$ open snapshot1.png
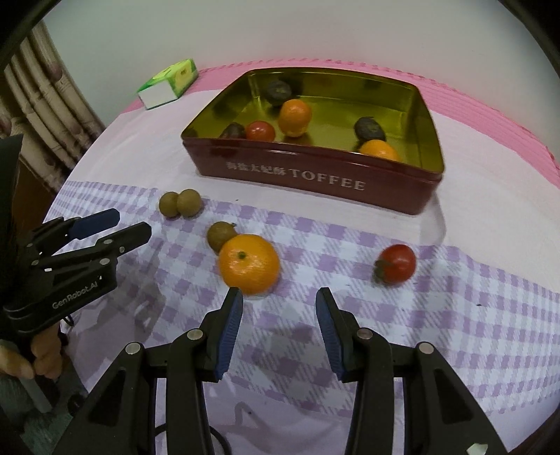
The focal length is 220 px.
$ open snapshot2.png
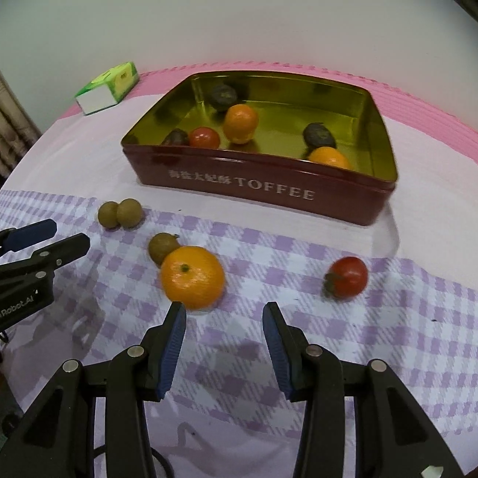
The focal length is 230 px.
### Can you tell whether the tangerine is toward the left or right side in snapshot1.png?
Right

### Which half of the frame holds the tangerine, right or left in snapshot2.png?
Right

